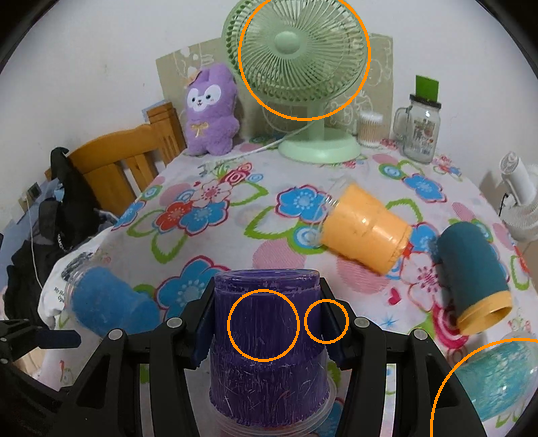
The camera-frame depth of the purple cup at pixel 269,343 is 7 cm.
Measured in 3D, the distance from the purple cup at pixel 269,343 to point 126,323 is 12 cm.
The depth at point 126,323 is 12 cm.
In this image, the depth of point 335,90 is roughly 24 cm.
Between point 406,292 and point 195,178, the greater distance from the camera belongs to point 195,178.
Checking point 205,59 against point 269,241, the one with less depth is point 269,241.
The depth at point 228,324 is 8 cm.
